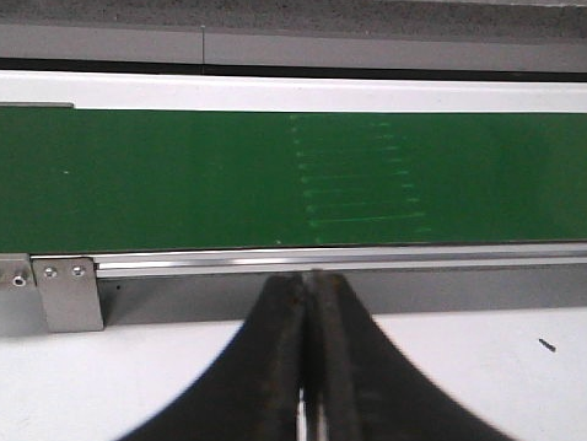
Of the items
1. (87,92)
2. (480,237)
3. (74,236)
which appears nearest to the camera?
(74,236)

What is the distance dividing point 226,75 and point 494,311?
37.3 centimetres

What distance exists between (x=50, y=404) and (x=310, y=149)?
0.236m

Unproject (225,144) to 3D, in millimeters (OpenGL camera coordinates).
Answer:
(-50, 56, -443)

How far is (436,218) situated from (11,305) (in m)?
0.288

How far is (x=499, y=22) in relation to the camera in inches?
24.39

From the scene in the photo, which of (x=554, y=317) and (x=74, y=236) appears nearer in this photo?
(x=74, y=236)

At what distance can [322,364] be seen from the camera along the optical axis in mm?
93

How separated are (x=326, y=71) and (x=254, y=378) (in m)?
0.602

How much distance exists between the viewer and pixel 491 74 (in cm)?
67.9

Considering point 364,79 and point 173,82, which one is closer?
point 173,82

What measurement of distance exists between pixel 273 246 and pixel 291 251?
1.2 cm

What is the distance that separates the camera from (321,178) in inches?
16.64

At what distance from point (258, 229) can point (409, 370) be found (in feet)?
0.991

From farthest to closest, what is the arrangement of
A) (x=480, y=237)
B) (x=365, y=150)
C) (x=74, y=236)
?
(x=365, y=150)
(x=480, y=237)
(x=74, y=236)

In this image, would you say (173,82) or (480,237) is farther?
(173,82)

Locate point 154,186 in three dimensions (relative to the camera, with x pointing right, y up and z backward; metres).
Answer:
(-0.093, 0.023, -0.404)

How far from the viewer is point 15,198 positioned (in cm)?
38.4

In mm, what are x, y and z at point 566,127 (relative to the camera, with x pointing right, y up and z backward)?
(225, 77, -491)

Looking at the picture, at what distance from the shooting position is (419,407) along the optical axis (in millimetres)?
74

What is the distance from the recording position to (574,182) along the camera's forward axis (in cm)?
43.9

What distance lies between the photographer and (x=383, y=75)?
0.665 metres

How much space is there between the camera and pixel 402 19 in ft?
1.991
